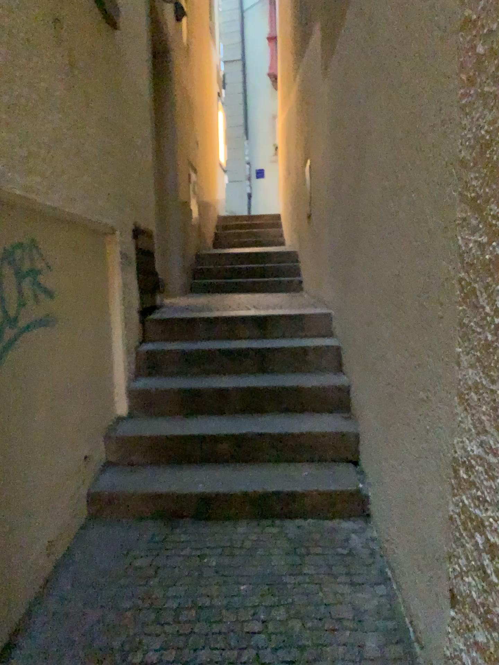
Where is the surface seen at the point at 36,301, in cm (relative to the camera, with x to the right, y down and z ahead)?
(-84, -9, 219)

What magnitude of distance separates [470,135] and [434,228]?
306 mm

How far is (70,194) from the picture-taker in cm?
250

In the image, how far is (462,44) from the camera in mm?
1263

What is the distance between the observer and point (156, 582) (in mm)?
2117

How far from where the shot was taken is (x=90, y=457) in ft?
9.47

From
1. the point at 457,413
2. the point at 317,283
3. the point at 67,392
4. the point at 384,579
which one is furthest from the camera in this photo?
the point at 317,283

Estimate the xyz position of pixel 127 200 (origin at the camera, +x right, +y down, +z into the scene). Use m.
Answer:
(-0.82, -0.85, 3.77)

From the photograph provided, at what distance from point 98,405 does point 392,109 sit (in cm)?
214

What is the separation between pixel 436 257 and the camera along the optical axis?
149 cm

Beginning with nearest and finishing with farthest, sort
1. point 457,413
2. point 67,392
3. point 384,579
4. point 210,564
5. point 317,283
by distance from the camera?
point 457,413
point 384,579
point 210,564
point 67,392
point 317,283

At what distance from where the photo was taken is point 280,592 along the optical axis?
2.03m

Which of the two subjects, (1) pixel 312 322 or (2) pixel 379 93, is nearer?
(2) pixel 379 93

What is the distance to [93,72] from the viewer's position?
2.90 metres

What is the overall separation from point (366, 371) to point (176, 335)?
5.49ft

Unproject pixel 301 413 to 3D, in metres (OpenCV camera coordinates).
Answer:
(0.30, 0.50, 3.16)

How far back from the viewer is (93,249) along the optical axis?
9.93 ft

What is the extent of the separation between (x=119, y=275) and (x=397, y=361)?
7.03ft

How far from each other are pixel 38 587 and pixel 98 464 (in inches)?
33.4

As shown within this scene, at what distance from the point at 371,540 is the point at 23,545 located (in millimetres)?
1376

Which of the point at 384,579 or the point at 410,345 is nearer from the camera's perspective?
the point at 410,345

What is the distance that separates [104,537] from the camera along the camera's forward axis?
2.44 m

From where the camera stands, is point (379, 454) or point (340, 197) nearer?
point (379, 454)
